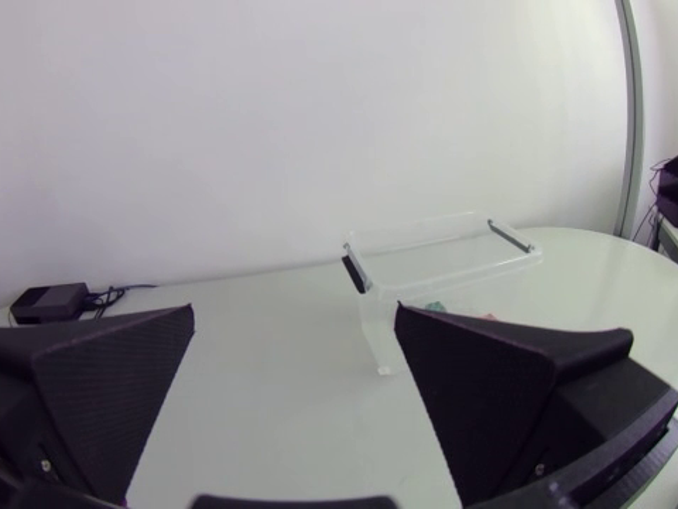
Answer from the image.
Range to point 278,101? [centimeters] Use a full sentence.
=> Measured from the camera, point 278,101 is 62.5 centimeters away.
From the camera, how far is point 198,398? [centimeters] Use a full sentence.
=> From the lens, point 198,398 is about 42.7 centimeters away.
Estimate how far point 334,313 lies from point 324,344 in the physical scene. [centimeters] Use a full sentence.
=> The segment joining point 324,344 and point 334,313 has a length of 9.0 centimeters.
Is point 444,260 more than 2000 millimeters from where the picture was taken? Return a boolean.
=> false
